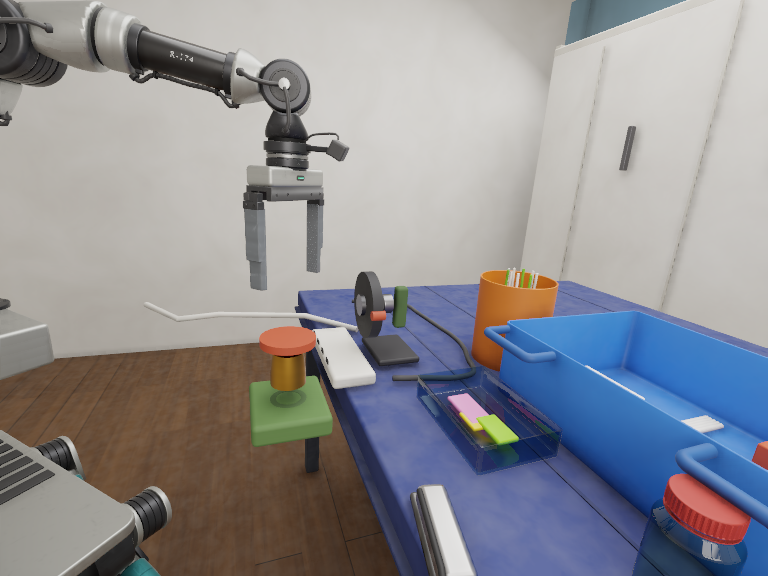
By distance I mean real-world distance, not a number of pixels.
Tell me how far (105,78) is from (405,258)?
6.638 ft

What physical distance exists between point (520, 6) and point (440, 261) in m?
1.816

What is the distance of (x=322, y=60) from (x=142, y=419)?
218.2cm

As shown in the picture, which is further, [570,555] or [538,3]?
[538,3]

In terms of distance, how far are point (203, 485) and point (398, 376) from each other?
3.654ft

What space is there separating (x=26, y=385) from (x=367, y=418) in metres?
2.277

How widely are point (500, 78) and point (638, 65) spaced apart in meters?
1.101

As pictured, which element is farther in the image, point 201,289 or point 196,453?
point 201,289

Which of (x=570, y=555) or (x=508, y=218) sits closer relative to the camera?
(x=570, y=555)

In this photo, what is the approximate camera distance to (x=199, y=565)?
1169 millimetres

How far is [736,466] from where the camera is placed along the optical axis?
1.352 feet

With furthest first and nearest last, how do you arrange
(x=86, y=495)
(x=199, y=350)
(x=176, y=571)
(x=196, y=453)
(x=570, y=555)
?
(x=199, y=350), (x=196, y=453), (x=176, y=571), (x=86, y=495), (x=570, y=555)

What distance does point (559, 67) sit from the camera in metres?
2.260

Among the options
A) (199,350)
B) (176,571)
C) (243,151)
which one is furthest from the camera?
(199,350)

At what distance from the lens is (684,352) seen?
79.5cm

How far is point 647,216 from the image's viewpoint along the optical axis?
1.802 m

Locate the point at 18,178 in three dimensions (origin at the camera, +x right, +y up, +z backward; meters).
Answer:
(-1.897, 0.568, -2.029)

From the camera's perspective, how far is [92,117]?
6.761ft

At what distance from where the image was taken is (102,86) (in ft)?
6.691

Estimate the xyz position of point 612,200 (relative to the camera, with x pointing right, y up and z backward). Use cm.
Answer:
(115.1, 44.1, -196.8)

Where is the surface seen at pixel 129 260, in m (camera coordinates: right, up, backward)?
(-1.498, 0.162, -2.301)

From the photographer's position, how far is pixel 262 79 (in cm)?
52.2

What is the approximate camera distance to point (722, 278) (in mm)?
1529
